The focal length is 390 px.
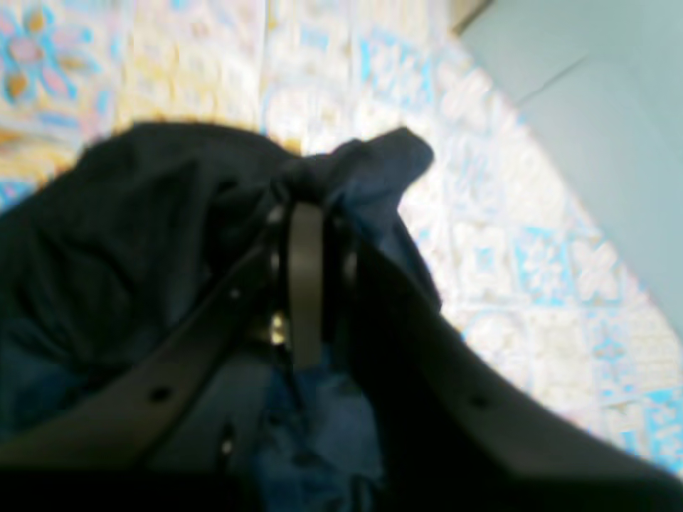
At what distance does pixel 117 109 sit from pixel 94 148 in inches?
1.78

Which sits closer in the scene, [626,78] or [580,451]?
[580,451]

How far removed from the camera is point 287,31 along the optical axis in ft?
1.016

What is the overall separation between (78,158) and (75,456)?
200mm

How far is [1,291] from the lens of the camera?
0.526 ft

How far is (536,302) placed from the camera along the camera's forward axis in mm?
387

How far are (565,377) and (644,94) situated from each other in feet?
0.913

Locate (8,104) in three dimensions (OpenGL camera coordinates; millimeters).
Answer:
(-176, 80, -194)

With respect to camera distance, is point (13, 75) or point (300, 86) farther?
point (300, 86)

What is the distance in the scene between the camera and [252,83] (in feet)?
0.918

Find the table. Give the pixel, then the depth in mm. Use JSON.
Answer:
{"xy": [501, 235], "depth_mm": 385}

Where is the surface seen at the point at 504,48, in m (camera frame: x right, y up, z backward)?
(0.171, 0.219, -0.420)

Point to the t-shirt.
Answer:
(75, 271)

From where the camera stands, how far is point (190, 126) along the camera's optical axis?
21.4cm

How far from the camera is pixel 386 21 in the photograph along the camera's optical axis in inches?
14.85

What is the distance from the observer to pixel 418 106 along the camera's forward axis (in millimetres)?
370

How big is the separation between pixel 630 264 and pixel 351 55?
1.373 feet

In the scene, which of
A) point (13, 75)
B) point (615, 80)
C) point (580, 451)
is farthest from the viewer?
point (615, 80)

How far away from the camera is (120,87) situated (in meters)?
0.228
